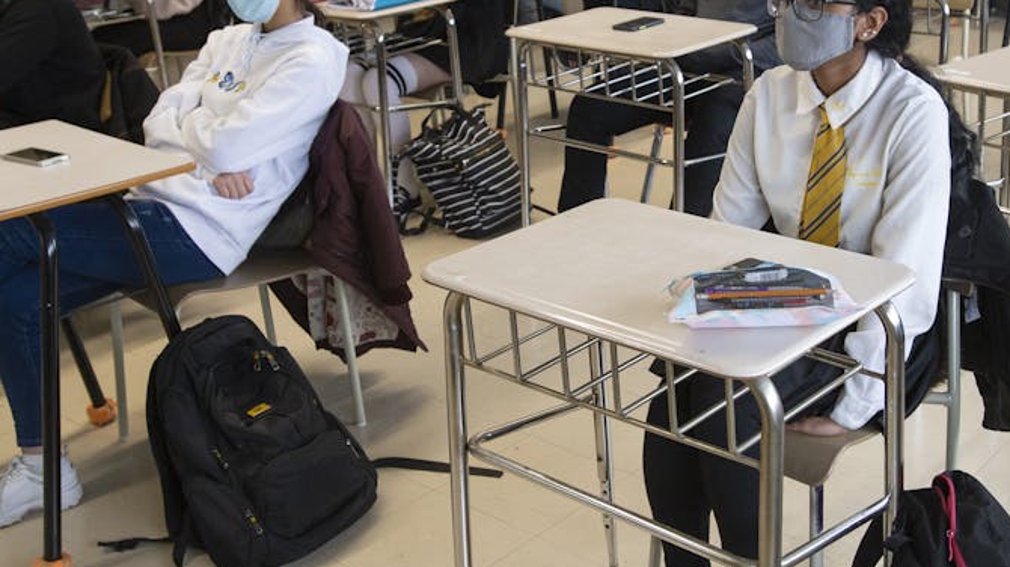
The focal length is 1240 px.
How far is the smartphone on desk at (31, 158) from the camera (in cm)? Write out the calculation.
Edges: (5, 153), (67, 161)
Real size ≈ 11.6 cm
Size in pixels = √((67 - 5)² + (161 - 153)²) = 63 px
Distance from the camera = focal length × real size / size in pixels = 1240 × 11.6 / 63 = 228.3 cm
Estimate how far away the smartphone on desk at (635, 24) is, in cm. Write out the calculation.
Edges: (613, 29), (661, 17)
Real size ≈ 13.1 cm
Size in pixels = √((661 - 613)² + (29 - 17)²) = 49 px
Distance from the camera = focal length × real size / size in pixels = 1240 × 13.1 / 49 = 331.5 cm
